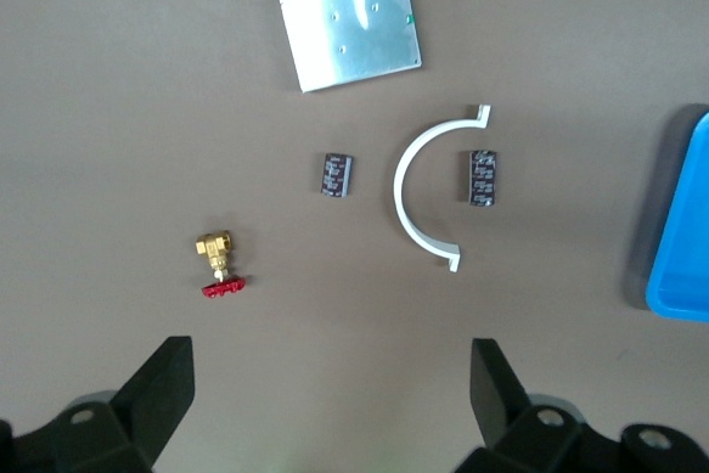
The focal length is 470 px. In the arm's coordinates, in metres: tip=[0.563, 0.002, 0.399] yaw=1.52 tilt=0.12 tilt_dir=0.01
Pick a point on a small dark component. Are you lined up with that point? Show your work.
Small dark component: pixel (337, 163)
Going straight down, the gripper lands at: (349, 171)
Error right in the image ≈ -0.014 m
Error up in the image ≈ 0.011 m
Image right, in the arm's axes = (cos(yaw), sin(yaw)) = (cos(1.52), sin(1.52)) = (0.051, 0.999)
Image up, in the arm's axes = (-sin(yaw), cos(yaw)) = (-0.999, 0.051)
Move = error right * image right + error up * image up = -0.014 * (0.051, 0.999) + 0.011 * (-0.999, 0.051) = (-0.012, -0.013) m
New position = tip + move = (0.563, 0.002) + (-0.012, -0.013) = (0.551, -0.011) m
Distance to move = sqrt((-0.012)^2 + (-0.013)^2) = 0.018 m
Lined up (within 0.02 m)? 0.018 < 0.02, so yes
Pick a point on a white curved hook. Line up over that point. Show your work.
White curved hook: pixel (448, 251)
Going straight down, the gripper lands at: (349, 171)
Error right in the image ≈ 0.115 m
Error up in the image ≈ -0.099 m
Image right, in the arm's axes = (cos(yaw), sin(yaw)) = (cos(1.52), sin(1.52)) = (0.051, 0.999)
Image up, in the arm's axes = (-sin(yaw), cos(yaw)) = (-0.999, 0.051)
Move = error right * image right + error up * image up = 0.115 * (0.051, 0.999) + (-0.099) * (-0.999, 0.051) = (0.105, 0.110) m
New position = tip + move = (0.563, 0.002) + (0.105, 0.110) = (0.668, 0.112) m
Distance to move = sqrt(0.105^2 + 0.110^2) = 0.152 m
Lined up before the move (within 0.02 m)? 0.152 >= 0.02, so no
